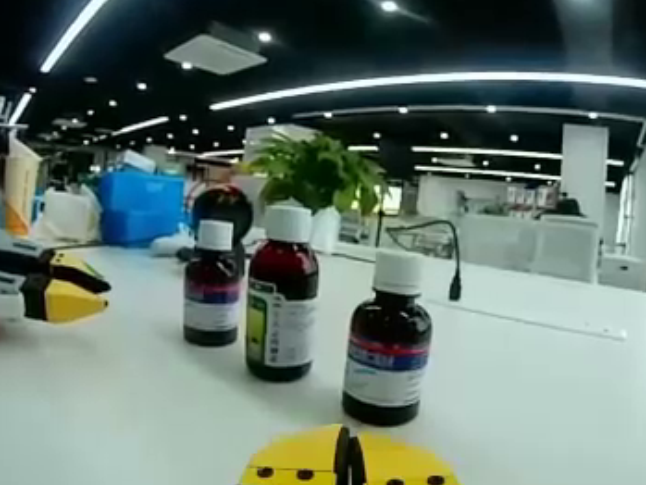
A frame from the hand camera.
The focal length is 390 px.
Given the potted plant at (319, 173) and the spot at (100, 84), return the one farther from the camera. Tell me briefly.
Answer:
I think the spot at (100, 84).
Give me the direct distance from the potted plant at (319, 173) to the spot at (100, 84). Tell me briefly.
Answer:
Best guess: 6.10 metres.
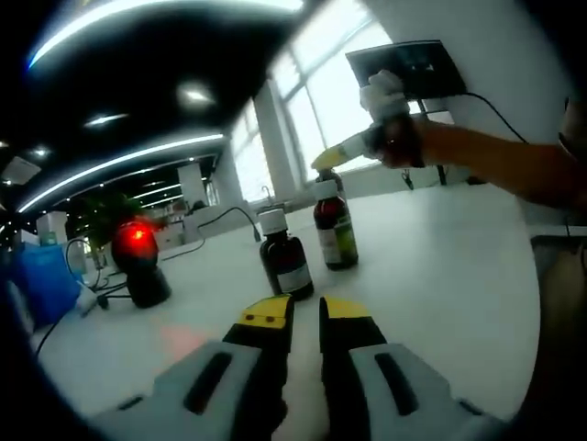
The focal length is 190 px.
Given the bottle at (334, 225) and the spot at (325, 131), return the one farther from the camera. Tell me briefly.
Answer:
I think the spot at (325, 131).
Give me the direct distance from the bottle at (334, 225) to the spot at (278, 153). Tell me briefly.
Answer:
Best guess: 2.64 metres.
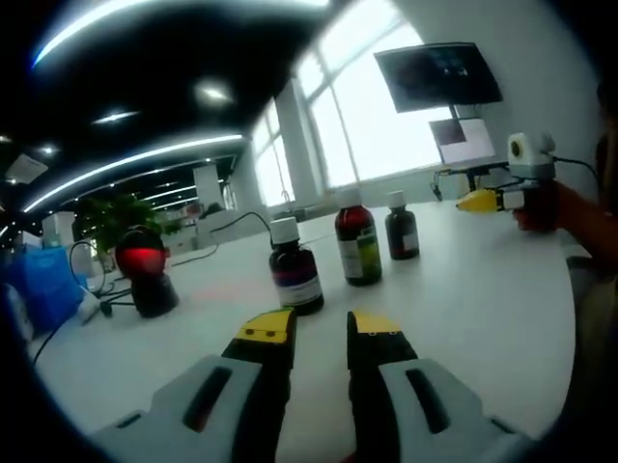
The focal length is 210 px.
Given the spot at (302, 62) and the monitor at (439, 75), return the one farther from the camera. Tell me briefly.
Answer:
I think the spot at (302, 62).
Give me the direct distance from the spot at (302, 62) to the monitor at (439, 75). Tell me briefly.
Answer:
Best guess: 2.09 metres.
